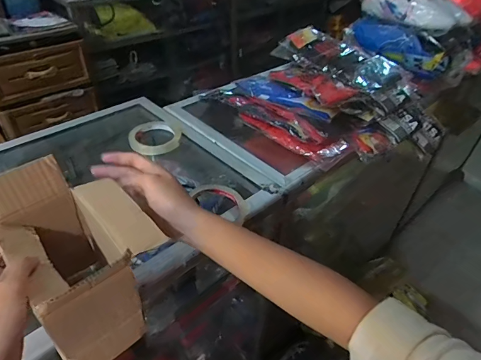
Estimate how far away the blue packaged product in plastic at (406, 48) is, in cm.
88.0
